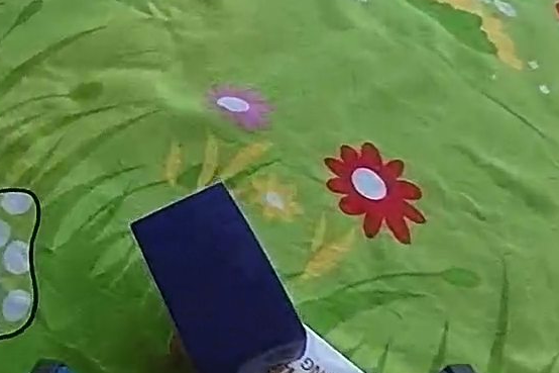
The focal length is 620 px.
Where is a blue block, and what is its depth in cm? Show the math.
Pixel: (236, 320)
Edges: (169, 312), (270, 264)
Apparent size = sqrt((270 - 169)**2 + (312 - 264)**2) = 112 px
Actual size ~ 2.7 cm
Depth = focal length * actual size / apparent size = 620 * 2.7 / 112 = 14.9 cm
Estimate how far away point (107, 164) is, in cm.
21.2
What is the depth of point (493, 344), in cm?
19.4
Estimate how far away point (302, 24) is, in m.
0.254
